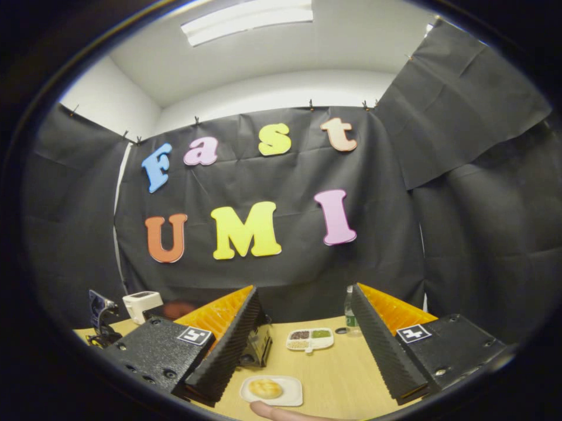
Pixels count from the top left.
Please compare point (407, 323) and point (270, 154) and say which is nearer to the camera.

point (407, 323)

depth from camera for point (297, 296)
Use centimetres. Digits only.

81.1

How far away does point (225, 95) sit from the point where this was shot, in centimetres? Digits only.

134.1

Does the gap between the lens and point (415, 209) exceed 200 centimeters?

no

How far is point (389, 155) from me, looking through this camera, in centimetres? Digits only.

94.0

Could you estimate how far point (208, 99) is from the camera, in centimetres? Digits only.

134.9

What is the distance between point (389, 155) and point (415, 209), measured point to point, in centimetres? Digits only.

39.8

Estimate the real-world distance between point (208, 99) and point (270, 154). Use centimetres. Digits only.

108.3

